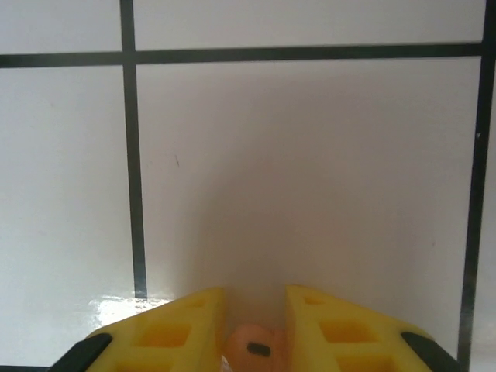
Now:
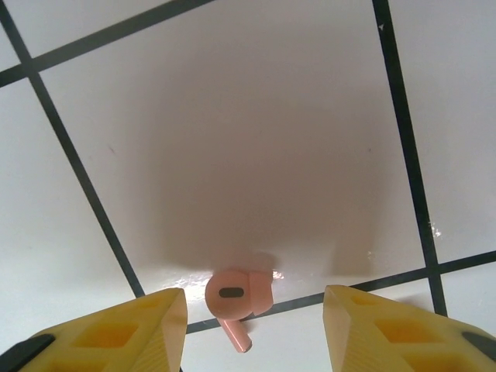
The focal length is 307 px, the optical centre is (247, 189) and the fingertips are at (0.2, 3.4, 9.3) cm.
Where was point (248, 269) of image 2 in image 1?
[273, 327]
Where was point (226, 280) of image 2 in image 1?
[253, 334]
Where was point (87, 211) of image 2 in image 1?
[124, 214]
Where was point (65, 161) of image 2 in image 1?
[123, 158]
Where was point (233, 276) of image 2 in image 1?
[260, 331]
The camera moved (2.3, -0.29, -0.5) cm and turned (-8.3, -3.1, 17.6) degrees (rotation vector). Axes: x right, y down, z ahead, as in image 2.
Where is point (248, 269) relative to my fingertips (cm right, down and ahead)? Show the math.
Match in image 1: (273, 327)
Lens distortion: small
Without the rotation = (273, 327) rotated by (8.3, 3.1, -17.6) degrees = (320, 262)
Parallax in x = 320 - 248 = 72 px
Pixels from centre = 320 - 247 = 73 px
Depth = (focal length × move right - pixels from centre × move ahead) / parallax = (307 × 2.3 - 73 × (-0.5)) / 72 = (706.1 - (-36.5)) / 72 = 742.6 / 72 = 10.3 cm
Right of the camera = (x - centre x) × depth / focal length = (248 - 247) × 10.3 / 307 = 0.0 cm
Down from the camera = (y - centre y) × depth / focal length = (269 - 189) × 10.3 / 307 = 2.7 cm
Offset = (right, down, depth) - fingertips = (0.0, 2.7, 10.3) - (0.2, 3.4, 9.3) = (-0.2, -0.7, 1.0) cm
Between the fingers? maybe
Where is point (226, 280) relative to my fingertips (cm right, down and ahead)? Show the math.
Match in image 1: (253, 334)
Lens distortion: small
Without the rotation = (253, 334) rotated by (8.3, 3.1, -17.6) degrees = (304, 274)
Parallax in x = 304 - 226 = 78 px
Pixels from centre = 304 - 247 = 57 px
Depth = (focal length × move right - pixels from centre × move ahead) / parallax = (307 × 2.3 - 57 × (-0.5)) / 78 = (706.1 - (-28.5)) / 78 = 734.6 / 78 = 9.4 cm
Right of the camera = (x - centre x) × depth / focal length = (226 - 247) × 9.4 / 307 = -0.6 cm
Down from the camera = (y - centre y) × depth / focal length = (280 - 189) × 9.4 / 307 = 2.8 cm
Offset = (right, down, depth) - fingertips = (-0.6, 2.8, 9.4) - (0.2, 3.4, 9.3) = (-0.8, -0.6, 0.1) cm
Between the fingers? yes
